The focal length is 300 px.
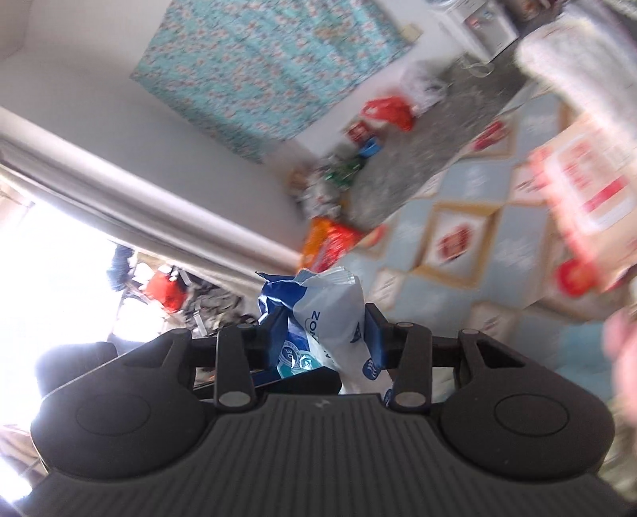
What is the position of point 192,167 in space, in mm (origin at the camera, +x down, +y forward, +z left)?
(-448, 1559, 755)

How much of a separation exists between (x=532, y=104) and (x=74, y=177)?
6.491 feet

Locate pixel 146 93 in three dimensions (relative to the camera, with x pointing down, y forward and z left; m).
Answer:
(-0.995, 1.510, 1.156)

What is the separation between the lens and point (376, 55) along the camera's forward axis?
1321 mm

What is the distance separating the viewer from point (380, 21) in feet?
3.818

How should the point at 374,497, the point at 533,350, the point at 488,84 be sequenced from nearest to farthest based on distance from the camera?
1. the point at 374,497
2. the point at 533,350
3. the point at 488,84

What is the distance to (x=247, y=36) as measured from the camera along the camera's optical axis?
1.293 metres

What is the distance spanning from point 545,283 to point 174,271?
224.6 cm

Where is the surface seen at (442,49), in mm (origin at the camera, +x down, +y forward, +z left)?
(-1044, 1238, -642)

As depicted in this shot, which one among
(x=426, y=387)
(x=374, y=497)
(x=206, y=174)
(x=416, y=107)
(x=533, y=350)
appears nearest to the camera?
(x=374, y=497)

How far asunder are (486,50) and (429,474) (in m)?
1.565

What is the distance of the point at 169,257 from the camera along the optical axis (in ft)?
5.089

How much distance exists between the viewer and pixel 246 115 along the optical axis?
165.5cm

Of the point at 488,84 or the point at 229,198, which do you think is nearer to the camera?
the point at 488,84

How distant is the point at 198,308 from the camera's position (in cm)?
182.5

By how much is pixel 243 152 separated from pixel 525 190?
1.797 metres

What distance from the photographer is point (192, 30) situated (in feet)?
4.056

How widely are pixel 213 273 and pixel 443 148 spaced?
1.389m

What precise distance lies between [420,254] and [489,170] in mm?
176

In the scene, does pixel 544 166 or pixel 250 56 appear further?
pixel 250 56

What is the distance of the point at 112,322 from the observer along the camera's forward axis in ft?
6.944

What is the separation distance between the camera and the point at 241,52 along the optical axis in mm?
1364

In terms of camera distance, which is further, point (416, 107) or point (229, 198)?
point (229, 198)
